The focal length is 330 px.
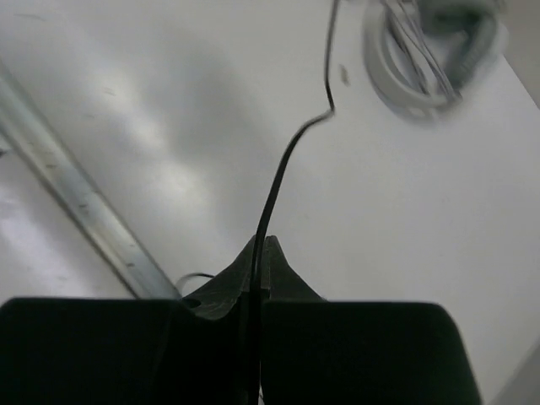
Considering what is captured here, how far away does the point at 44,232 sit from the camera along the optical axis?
378mm

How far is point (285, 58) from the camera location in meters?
0.491

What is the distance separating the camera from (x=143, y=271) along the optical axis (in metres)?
0.408

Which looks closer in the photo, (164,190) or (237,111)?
(164,190)

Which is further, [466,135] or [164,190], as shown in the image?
[466,135]

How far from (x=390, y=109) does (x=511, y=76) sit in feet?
0.923

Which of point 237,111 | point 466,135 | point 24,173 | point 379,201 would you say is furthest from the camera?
point 466,135

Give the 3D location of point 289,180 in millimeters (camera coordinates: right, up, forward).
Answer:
(18, 28, 470)

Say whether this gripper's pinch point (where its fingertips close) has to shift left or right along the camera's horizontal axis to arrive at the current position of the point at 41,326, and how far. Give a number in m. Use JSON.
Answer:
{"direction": "left", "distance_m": 0.017}

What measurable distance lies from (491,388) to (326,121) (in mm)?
495

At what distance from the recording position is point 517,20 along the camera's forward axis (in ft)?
1.839

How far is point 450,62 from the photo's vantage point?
0.532m

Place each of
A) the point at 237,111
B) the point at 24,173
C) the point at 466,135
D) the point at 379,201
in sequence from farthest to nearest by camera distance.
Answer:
1. the point at 466,135
2. the point at 379,201
3. the point at 237,111
4. the point at 24,173

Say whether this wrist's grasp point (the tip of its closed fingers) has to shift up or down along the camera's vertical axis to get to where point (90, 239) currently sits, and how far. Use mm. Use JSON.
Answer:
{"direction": "down", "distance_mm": 28}

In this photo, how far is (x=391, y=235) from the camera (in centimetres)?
50.3

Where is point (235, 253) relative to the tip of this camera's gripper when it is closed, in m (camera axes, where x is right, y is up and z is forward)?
(-0.049, -0.051, 0.289)

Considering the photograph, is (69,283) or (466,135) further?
(466,135)

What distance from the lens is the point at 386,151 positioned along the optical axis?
1.699 ft

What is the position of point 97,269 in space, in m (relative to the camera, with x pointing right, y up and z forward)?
(-0.213, -0.082, 0.389)

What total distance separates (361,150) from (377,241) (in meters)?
0.140

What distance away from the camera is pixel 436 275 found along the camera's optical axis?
516mm

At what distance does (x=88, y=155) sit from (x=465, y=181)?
56.9 centimetres

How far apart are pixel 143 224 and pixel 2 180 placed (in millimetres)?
159

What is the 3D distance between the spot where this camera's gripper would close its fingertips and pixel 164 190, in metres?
0.309

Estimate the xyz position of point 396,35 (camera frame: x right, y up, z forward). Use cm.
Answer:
(19.4, 26.6, 53.3)

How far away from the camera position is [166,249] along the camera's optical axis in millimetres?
415

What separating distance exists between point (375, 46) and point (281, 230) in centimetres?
30.6
